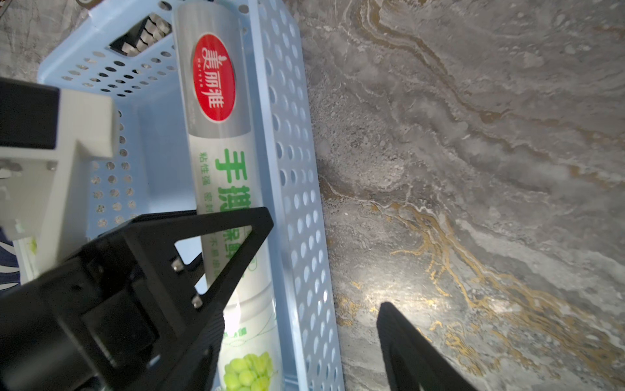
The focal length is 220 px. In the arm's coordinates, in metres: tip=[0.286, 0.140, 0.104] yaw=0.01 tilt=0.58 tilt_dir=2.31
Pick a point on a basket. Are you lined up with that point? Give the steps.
Basket: pixel (144, 182)
Going straight down, the gripper lands at: (351, 253)
Error right in the picture ≈ -0.265 m
Error up in the picture ≈ 0.052 m
Picture right, in the arm's axes = (cos(yaw), sin(yaw)) = (cos(0.01), sin(0.01)) = (1.000, 0.010)
Picture up, in the arm's axes = (-sin(yaw), cos(yaw)) = (-0.010, 1.000)
Move = error right × picture right + error up × picture up = -0.265 × (1.000, 0.010) + 0.052 × (-0.010, 1.000) = (-0.266, 0.049) m
Goal = tip + move = (0.286, 0.140) + (-0.266, 0.049) = (0.020, 0.189) m
Distance to move = √((-0.266)² + 0.049²) = 0.270 m
Lined up (within 0.02 m)? 0.270 ≥ 0.02, so no
